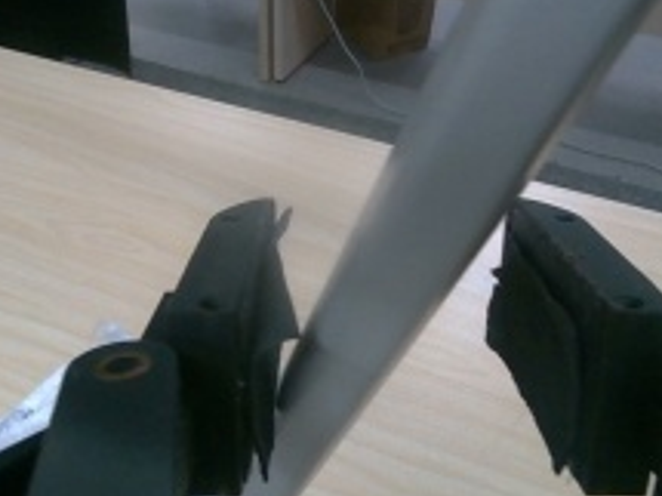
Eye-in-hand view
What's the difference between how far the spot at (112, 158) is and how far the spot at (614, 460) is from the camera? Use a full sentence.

Seen from the camera, the spot at (112, 158) lies further off than the spot at (614, 460) by about 367 mm.

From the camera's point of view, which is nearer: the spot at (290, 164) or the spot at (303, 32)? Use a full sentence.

The nearer to the camera, of the spot at (290, 164) and the spot at (303, 32), is the spot at (290, 164).

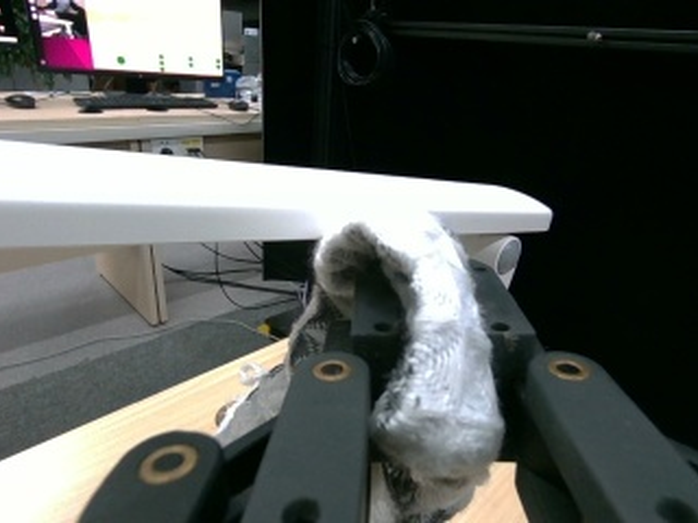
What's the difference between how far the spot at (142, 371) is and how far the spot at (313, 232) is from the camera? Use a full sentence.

Seen from the camera, the spot at (142, 371) lies further off than the spot at (313, 232) by about 1459 mm.

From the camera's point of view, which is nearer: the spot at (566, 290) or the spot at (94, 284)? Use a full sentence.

The nearer to the camera, of the spot at (566, 290) and the spot at (94, 284), is the spot at (566, 290).

